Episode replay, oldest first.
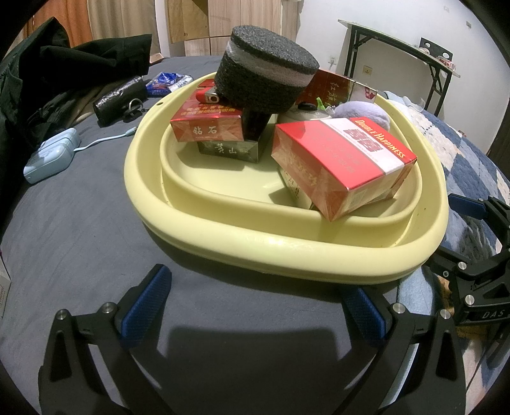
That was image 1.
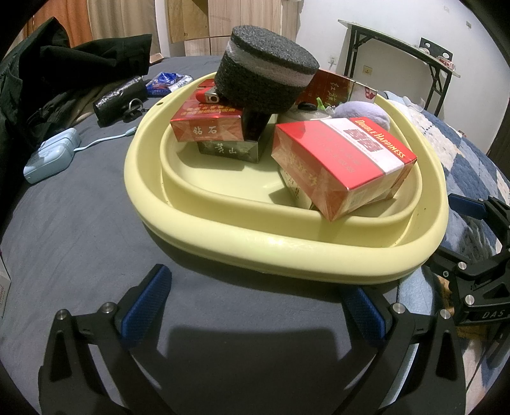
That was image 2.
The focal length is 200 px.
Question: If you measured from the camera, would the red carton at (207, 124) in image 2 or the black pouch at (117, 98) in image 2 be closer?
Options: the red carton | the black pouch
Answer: the red carton

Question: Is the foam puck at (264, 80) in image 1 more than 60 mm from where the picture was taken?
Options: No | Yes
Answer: Yes

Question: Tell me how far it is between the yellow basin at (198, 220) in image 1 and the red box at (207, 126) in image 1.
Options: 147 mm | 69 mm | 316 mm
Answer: 69 mm

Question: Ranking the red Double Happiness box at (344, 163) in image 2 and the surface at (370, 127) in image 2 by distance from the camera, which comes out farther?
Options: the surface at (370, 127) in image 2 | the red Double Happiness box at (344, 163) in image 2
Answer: the surface at (370, 127) in image 2

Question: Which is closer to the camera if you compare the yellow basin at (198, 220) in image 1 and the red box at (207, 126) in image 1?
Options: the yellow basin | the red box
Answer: the yellow basin

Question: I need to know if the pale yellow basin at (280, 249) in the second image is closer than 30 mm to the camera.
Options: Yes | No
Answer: No

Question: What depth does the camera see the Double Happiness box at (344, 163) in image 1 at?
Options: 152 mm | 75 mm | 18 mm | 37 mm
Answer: 75 mm

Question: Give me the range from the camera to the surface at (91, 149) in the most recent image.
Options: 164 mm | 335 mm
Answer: 164 mm

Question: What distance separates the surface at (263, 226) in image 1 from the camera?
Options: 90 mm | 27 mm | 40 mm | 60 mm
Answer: 90 mm

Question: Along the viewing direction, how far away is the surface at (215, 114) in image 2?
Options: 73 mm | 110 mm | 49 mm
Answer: 110 mm

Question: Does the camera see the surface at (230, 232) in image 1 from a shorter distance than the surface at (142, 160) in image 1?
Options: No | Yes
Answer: Yes

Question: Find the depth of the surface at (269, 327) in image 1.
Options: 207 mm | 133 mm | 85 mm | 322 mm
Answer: 85 mm

